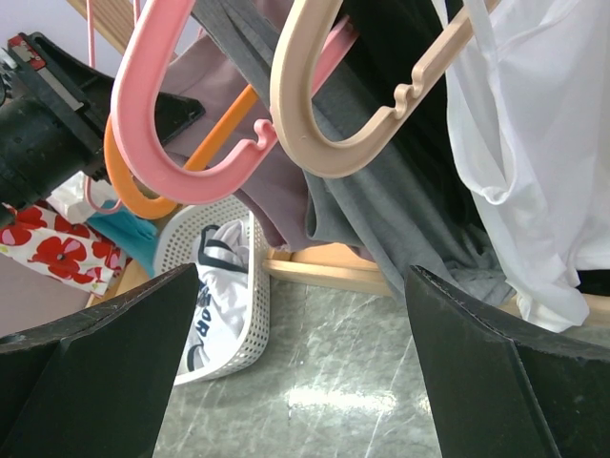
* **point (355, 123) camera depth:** 0.316 m.
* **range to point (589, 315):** 0.382 m.
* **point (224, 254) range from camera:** 0.588 m.
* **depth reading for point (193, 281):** 0.147 m.
